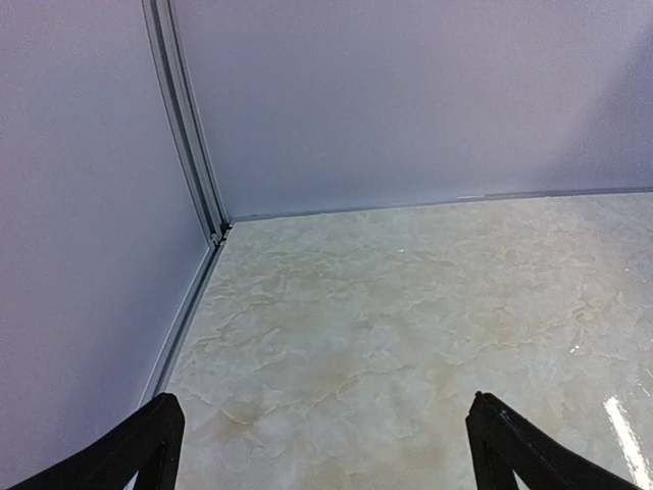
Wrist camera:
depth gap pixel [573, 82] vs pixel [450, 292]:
58 mm
